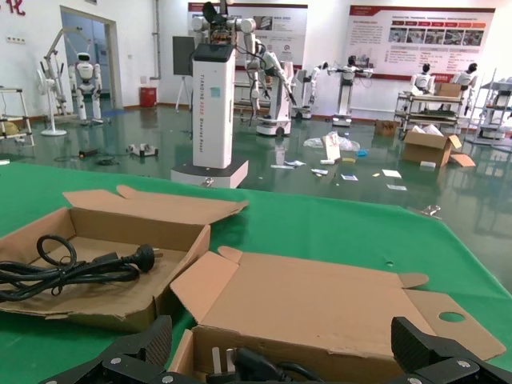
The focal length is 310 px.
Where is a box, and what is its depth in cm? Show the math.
Position in the image: (317, 315)
Opposite edges: (189, 311), (477, 322)
Span in pixels = sqrt((477 - 189)^2 + (322 - 311)^2) = 288 px
Physical span ≈ 29.9 cm
Depth = focal length * physical span / span in pixels = 310 * 29.9 / 288 = 32.2 cm
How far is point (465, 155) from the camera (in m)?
4.729
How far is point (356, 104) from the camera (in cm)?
633.5
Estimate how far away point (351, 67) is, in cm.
591.8
